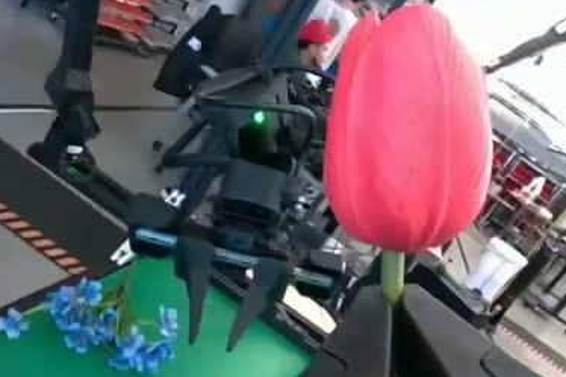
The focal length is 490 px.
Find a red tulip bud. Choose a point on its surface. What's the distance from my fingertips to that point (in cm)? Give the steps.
Where the fingertips would meet: at (379, 311), depth ≈ 10.9 cm
Red tulip bud: at (410, 146), depth ≈ 8.7 cm
Forward = object depth - fingertip depth = 8.7 - 10.9 = -2.2 cm
Right of the fingertips ≈ 0.3 cm
Down from the fingertips ≈ -3.3 cm
Straight-line distance = sqrt(forward^2 + right^2 + down^2) = sqrt((-2.2)^2 + 0.3^2 + (-3.3)^2) = 4.0 cm
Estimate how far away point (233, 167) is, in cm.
41.5
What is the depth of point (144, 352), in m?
0.569
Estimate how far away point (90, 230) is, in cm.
246.5
